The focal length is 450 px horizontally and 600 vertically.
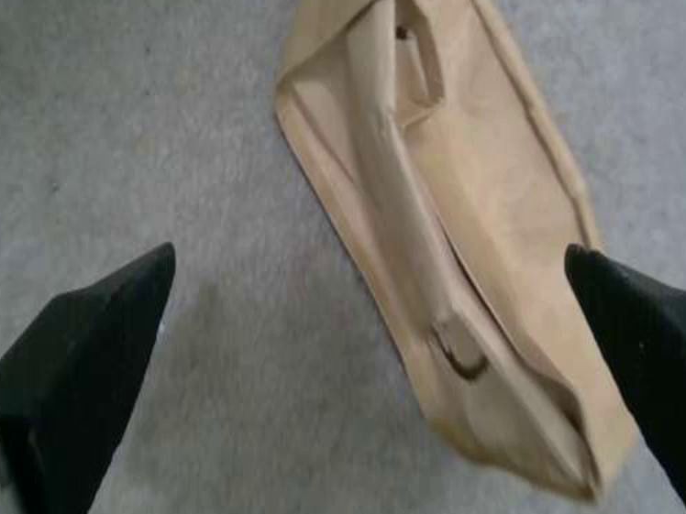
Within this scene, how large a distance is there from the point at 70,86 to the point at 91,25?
1.8 cm

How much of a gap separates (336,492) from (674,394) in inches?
5.01

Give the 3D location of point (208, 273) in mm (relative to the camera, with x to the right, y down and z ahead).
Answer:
(-52, 5, 170)

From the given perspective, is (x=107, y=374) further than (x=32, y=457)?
Yes

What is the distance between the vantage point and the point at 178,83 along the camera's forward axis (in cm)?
16.6

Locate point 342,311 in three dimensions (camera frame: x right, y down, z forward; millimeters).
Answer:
(-1, 17, 185)

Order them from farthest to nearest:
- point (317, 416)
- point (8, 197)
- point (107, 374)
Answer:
point (317, 416) > point (8, 197) > point (107, 374)

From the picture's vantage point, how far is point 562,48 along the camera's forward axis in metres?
0.225

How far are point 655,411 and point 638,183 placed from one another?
18.0cm

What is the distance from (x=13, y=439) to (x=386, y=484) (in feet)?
0.477

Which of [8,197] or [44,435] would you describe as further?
[8,197]

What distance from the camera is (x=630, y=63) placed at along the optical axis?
0.240 metres

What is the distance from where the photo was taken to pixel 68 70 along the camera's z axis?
149 mm

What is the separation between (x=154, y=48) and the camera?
0.531 feet

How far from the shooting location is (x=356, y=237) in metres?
0.171

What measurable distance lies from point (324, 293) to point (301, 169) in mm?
40

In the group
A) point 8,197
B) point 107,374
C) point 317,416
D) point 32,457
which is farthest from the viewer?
point 317,416

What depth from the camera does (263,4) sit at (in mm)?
180

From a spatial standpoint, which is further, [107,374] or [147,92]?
[147,92]

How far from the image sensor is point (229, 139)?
17.5cm

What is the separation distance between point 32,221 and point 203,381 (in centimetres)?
7.1

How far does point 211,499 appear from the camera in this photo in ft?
0.543

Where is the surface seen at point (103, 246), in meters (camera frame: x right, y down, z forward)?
(-0.086, -0.003, 0.156)
